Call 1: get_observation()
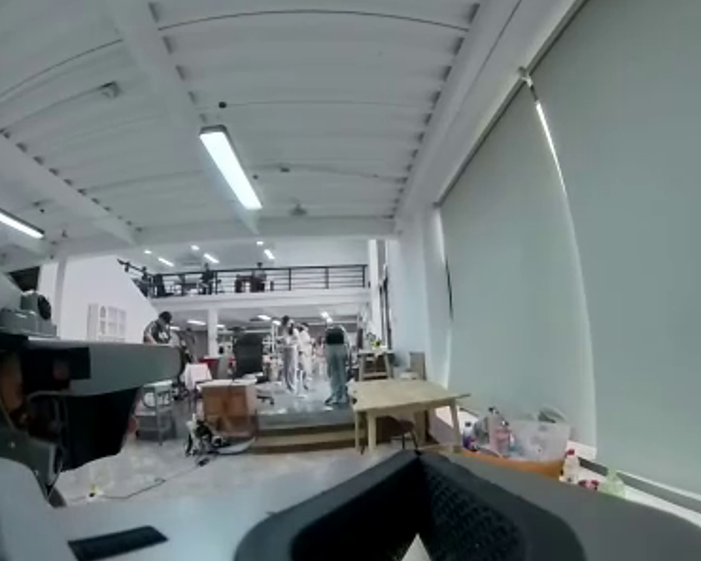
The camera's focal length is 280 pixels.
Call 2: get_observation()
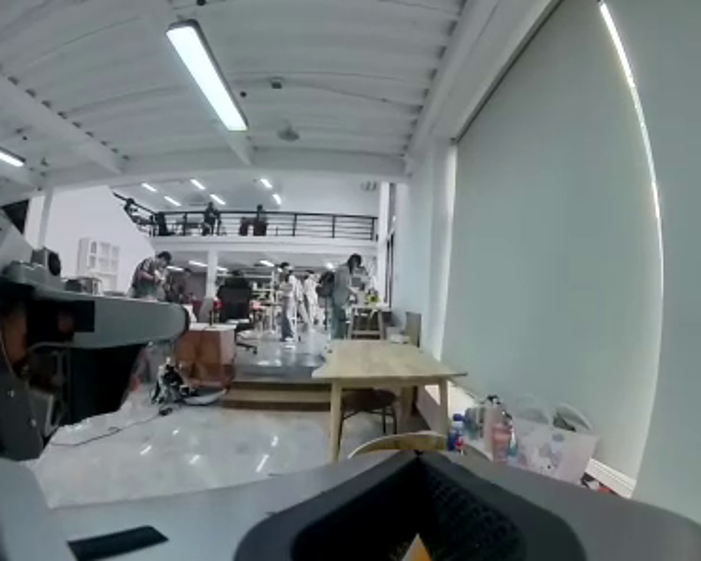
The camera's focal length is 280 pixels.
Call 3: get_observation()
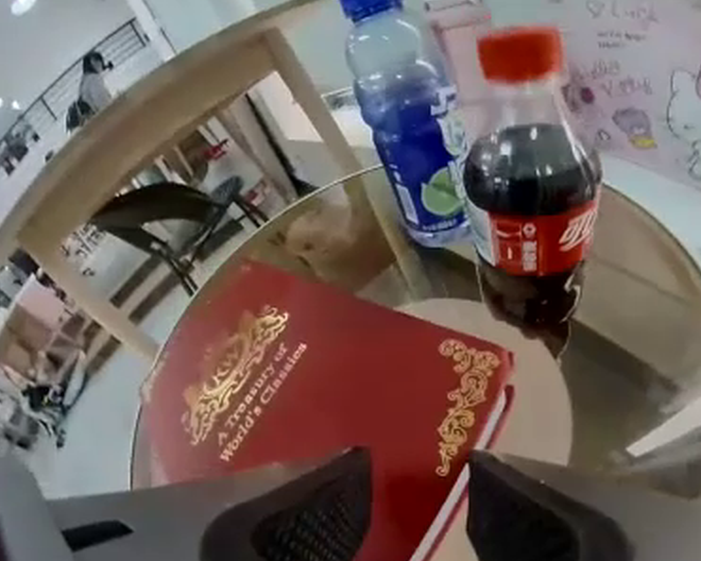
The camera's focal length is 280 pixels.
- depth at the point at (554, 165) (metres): 0.09
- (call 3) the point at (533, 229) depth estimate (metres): 0.10
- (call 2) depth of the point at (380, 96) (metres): 2.33
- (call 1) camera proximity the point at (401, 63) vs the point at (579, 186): point at (579, 186)
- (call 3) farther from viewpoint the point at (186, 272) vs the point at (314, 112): point at (186, 272)
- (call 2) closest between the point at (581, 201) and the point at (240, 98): point at (581, 201)
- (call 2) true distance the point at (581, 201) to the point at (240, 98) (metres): 2.79
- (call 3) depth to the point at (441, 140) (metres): 0.19
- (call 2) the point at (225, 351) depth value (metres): 3.20
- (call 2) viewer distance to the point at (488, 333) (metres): 1.55
